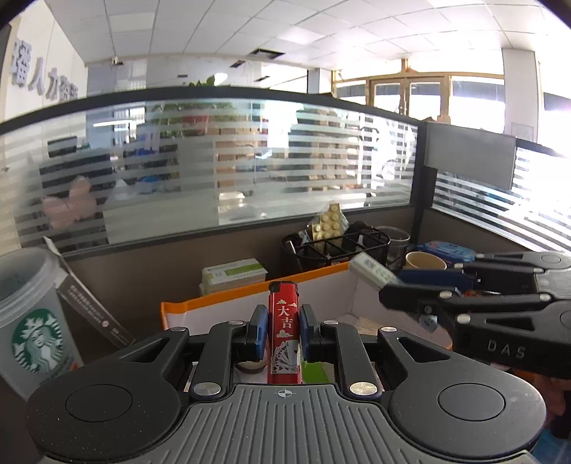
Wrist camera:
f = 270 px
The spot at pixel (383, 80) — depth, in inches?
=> ~148 inches
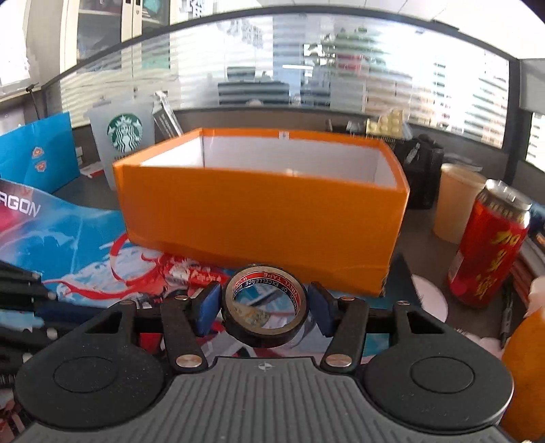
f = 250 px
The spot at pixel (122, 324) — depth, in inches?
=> ~3 inches
